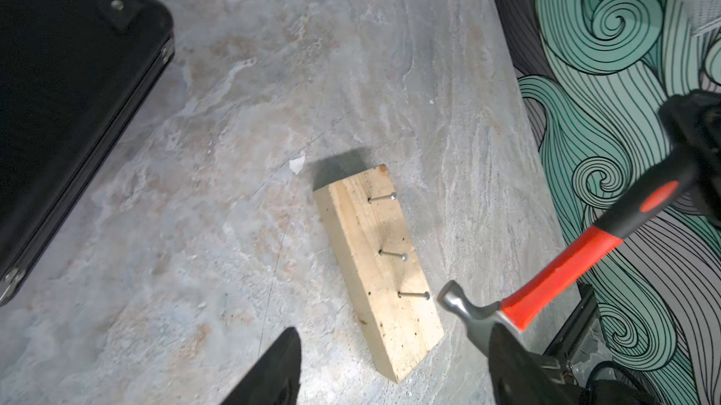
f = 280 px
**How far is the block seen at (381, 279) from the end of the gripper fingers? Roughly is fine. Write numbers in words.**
eight inches

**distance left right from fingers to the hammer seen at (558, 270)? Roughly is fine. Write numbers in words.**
right: five inches

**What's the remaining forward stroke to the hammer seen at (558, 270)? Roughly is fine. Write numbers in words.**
four inches

